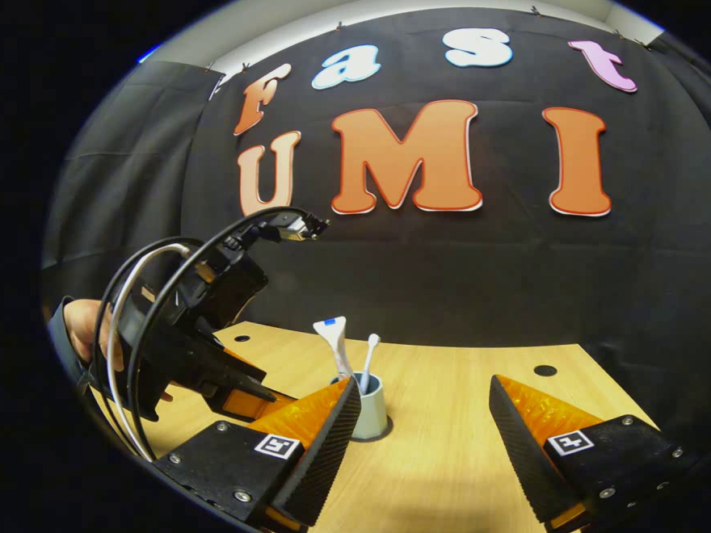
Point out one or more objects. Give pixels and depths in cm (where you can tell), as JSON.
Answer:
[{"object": "toothpaste tube", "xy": [335, 344]}, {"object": "cup", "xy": [372, 413], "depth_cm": 30.0}]

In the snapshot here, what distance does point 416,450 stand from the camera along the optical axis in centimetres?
26.5

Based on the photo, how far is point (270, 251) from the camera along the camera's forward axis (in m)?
0.776

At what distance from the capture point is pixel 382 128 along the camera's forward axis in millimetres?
531

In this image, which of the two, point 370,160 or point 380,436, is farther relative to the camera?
point 370,160

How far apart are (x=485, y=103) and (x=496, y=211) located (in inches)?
11.43

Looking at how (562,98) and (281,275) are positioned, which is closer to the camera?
(562,98)

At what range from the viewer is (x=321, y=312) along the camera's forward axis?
0.740m

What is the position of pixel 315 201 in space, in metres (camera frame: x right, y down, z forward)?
(-0.111, -0.191, 0.661)

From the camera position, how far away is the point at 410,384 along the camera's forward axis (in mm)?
454

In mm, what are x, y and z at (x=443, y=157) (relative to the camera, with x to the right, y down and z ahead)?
(173, -265, 480)

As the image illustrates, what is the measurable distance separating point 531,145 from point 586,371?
0.555m

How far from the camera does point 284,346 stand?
26.79 inches

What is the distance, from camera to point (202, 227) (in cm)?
87.4

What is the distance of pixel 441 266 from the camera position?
1.804 ft

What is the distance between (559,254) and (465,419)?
16.29 inches

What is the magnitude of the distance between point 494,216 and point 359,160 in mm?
344

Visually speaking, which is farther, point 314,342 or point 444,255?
point 314,342
